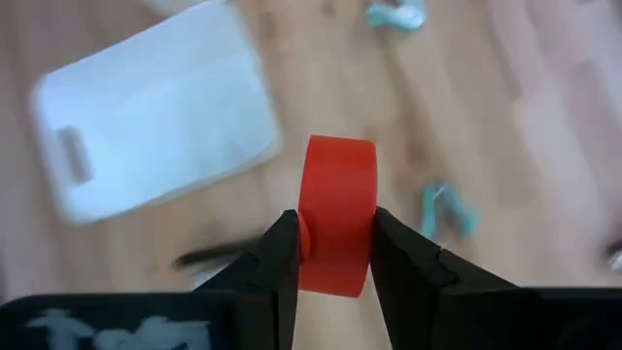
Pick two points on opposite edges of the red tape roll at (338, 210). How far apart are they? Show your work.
Actual span ≈ 6.1 cm
Edges: (326, 292), (346, 138)
Apparent span = √((346 - 326)² + (292 - 138)²) = 155 px
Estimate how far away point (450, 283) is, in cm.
6.0
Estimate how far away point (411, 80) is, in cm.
32.0
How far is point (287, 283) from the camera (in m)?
0.073
